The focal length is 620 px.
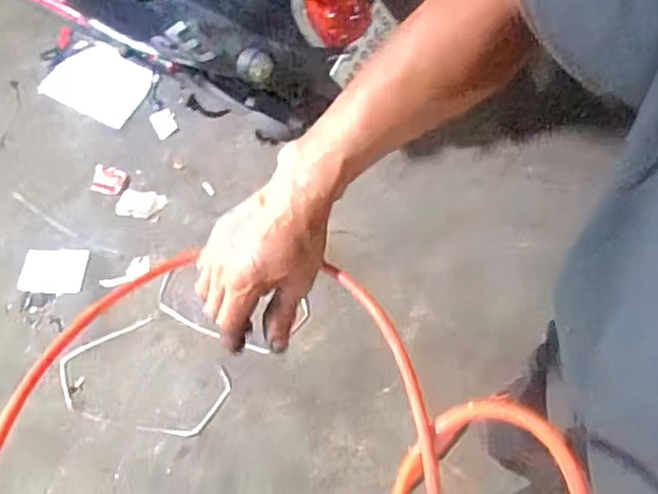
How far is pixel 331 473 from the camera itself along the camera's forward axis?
52.94 inches

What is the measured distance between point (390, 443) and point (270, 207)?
0.987 meters

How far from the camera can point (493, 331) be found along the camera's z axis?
4.754 ft

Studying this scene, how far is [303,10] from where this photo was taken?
1112 millimetres

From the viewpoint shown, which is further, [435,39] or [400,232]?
[400,232]

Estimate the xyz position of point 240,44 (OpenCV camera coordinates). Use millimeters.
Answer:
(-174, -397, 1214)

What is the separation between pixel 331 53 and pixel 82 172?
33.30 inches

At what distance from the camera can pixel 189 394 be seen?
146.2 cm

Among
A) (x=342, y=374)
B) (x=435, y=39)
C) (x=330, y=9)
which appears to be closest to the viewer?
(x=435, y=39)

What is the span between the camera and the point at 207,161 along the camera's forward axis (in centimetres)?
169.3

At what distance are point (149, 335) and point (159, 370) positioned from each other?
0.087 metres

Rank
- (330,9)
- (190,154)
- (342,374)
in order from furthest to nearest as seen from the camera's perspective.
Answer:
1. (190,154)
2. (342,374)
3. (330,9)

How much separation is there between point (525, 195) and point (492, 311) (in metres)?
0.279

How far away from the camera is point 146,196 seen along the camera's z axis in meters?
1.620

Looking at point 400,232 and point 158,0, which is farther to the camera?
point 400,232

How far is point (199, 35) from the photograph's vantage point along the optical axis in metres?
1.197

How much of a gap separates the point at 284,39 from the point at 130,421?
0.925 m

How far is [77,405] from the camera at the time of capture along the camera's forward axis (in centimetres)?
142.1

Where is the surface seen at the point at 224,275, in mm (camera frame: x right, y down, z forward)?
(-78, 21, 463)

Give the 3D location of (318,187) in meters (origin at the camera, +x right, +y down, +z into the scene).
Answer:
(-0.008, -0.043, 0.451)

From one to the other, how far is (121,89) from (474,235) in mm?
1078

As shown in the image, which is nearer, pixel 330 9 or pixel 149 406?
pixel 330 9

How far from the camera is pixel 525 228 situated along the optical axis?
1.420 metres
